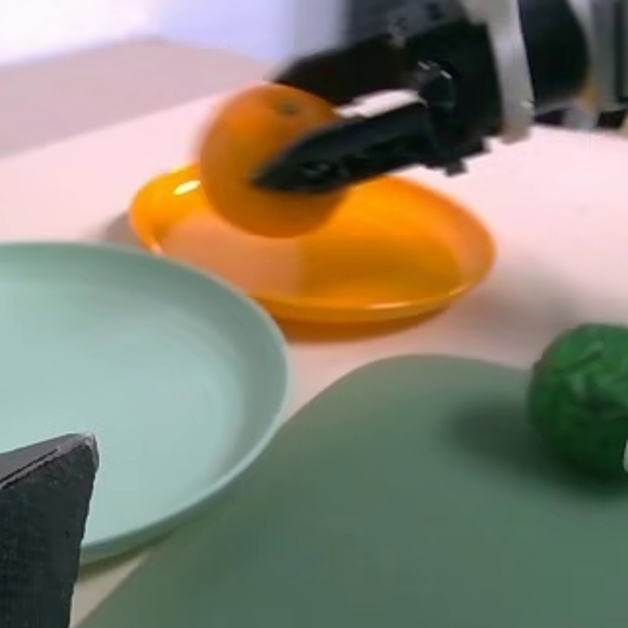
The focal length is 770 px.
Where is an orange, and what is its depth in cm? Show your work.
Position in the image: (269, 117)
Edge pixels: (264, 86), (275, 236)
Size in pixels = sqrt((275 - 264)^2 + (236 - 86)^2) = 150 px
Real size: about 6.4 cm
Depth = focal length * real size / size in pixels = 770 * 6.4 / 150 = 32.9 cm
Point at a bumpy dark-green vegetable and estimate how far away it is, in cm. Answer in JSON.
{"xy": [607, 382], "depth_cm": 26.5}
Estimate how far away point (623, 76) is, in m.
0.309
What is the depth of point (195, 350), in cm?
33.1
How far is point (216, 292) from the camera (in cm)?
34.7
